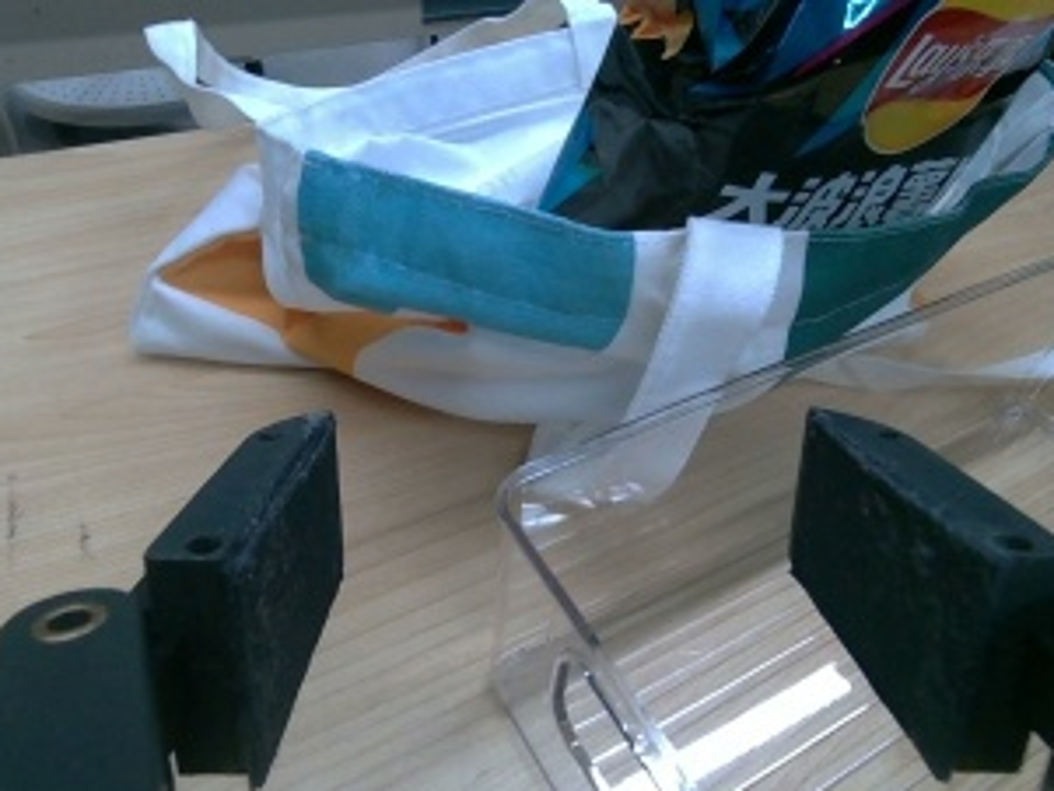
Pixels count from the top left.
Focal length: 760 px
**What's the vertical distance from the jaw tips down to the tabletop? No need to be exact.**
approx. 117mm

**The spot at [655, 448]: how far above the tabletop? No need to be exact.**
approx. 64mm

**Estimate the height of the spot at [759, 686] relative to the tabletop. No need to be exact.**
approx. 0mm

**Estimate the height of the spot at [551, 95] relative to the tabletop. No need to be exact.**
approx. 60mm

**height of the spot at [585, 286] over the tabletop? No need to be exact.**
approx. 96mm

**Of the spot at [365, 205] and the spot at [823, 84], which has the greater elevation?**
the spot at [823, 84]

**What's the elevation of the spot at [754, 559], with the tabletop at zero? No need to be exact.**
approx. 0mm

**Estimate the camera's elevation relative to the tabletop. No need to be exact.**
approx. 200mm

